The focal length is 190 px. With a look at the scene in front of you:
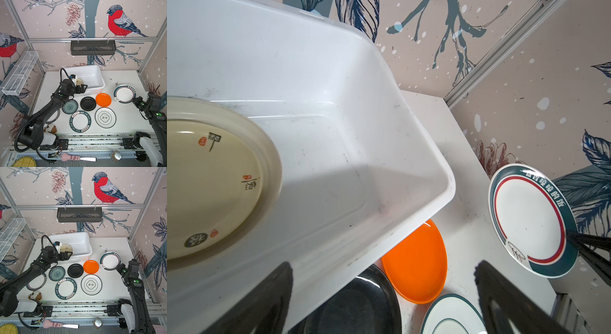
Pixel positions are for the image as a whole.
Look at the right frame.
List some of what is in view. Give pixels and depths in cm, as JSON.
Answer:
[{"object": "cream plate", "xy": [191, 178], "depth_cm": 21.4}]

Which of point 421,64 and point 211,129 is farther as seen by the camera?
point 421,64

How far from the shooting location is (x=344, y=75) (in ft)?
1.165

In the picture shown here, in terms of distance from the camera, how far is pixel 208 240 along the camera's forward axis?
0.193 m

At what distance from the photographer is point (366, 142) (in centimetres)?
37.0

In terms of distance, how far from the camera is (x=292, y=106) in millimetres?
344

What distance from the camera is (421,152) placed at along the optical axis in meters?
0.289

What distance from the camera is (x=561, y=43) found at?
21.32 inches

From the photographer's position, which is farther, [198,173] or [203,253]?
[198,173]

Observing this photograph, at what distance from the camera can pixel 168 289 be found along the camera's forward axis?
177 mm

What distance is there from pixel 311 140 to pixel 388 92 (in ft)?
0.524

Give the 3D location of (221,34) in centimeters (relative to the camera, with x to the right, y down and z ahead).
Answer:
(-20.2, -14.8, 21.6)

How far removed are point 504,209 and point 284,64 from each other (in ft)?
1.422

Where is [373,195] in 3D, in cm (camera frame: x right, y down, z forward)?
(-3.0, 5.1, 36.2)

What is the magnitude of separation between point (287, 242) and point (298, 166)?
0.111m

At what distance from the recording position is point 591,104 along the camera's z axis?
1.668ft

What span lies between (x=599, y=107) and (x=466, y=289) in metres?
0.551

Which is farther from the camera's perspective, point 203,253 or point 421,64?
point 421,64
